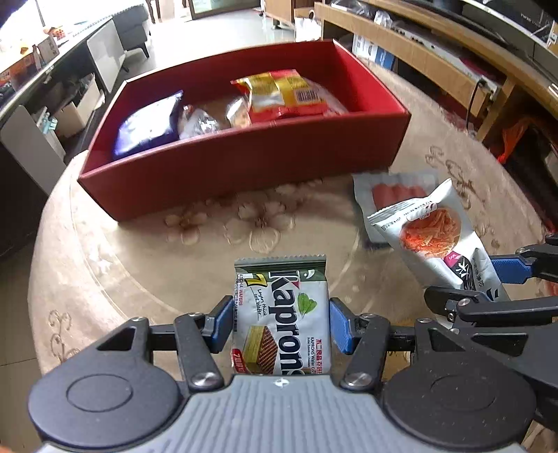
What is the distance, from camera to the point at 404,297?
0.17m

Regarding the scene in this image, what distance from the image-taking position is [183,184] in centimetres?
19.2

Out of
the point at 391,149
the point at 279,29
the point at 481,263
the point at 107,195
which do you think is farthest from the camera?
the point at 279,29

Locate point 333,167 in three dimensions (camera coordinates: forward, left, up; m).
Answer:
(0.210, -0.043, 0.063)

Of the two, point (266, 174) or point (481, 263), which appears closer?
point (481, 263)

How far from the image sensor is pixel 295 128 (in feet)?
0.55

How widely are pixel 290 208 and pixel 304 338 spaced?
11.1 centimetres

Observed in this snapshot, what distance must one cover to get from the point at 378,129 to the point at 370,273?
0.363ft

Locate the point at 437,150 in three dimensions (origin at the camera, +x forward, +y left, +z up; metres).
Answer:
(0.239, -0.173, 0.103)

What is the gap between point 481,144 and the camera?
247mm

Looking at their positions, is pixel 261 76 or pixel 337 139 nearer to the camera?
pixel 337 139

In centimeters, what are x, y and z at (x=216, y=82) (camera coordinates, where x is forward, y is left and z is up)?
(26.7, 8.1, 19.6)

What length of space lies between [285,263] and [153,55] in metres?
1.70

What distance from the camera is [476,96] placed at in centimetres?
28.5

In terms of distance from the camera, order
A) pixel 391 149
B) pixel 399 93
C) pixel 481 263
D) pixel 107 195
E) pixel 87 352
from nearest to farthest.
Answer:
pixel 87 352, pixel 481 263, pixel 107 195, pixel 391 149, pixel 399 93

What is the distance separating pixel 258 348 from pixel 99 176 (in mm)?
167

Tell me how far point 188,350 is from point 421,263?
129 millimetres

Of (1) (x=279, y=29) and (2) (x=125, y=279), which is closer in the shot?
(2) (x=125, y=279)

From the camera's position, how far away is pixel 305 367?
125 millimetres

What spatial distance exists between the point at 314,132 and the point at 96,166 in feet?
0.60

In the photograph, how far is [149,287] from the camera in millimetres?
183

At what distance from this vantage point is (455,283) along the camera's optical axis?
122 millimetres

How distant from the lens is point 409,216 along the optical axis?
144 millimetres
